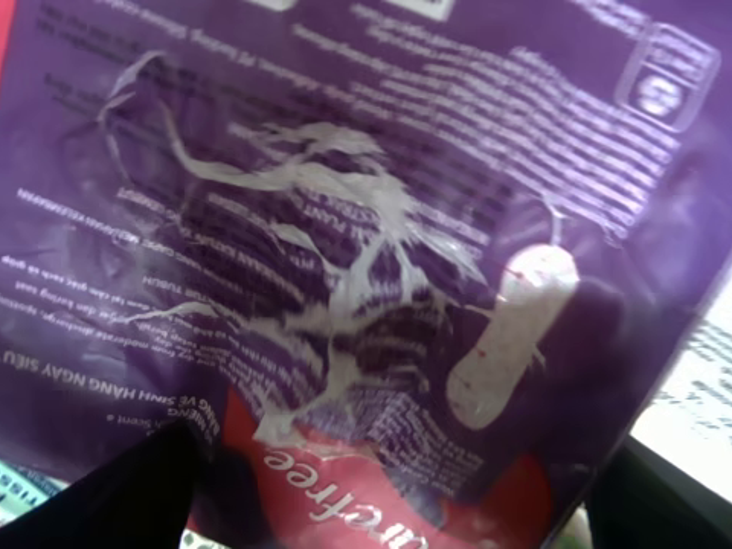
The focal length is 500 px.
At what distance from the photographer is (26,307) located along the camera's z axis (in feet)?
0.258

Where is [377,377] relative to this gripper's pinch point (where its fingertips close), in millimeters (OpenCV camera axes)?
(0, -18, -19)

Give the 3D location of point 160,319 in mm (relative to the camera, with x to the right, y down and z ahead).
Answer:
(-32, 7, 79)

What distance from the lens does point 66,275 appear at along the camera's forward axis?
77mm

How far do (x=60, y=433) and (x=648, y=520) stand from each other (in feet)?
0.308

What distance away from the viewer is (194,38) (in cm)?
6.8

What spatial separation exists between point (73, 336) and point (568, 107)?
0.082 m

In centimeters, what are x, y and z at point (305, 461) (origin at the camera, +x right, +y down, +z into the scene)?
(-1.0, 3.0, 8.0)

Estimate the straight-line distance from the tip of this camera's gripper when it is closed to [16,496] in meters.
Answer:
0.103

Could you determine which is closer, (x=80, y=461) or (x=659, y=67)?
(x=659, y=67)

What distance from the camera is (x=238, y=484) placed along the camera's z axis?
8.5 cm

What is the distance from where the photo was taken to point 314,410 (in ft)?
0.254

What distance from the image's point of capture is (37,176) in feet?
0.241

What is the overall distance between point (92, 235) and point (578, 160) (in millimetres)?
72

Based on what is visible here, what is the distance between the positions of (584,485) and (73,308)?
0.287ft

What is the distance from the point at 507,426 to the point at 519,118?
0.046 meters

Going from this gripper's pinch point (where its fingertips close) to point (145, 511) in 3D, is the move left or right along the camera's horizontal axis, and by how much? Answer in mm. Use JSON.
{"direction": "left", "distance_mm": 37}

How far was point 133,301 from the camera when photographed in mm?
78

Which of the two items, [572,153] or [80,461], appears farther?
[80,461]

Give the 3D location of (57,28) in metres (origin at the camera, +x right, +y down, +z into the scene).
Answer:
(-0.042, -0.033, 0.068)

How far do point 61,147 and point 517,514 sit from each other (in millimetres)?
91

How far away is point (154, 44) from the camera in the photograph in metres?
0.068

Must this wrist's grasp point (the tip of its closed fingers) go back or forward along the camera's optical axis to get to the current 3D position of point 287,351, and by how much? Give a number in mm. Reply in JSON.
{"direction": "back", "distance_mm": 19}

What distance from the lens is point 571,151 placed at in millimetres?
67
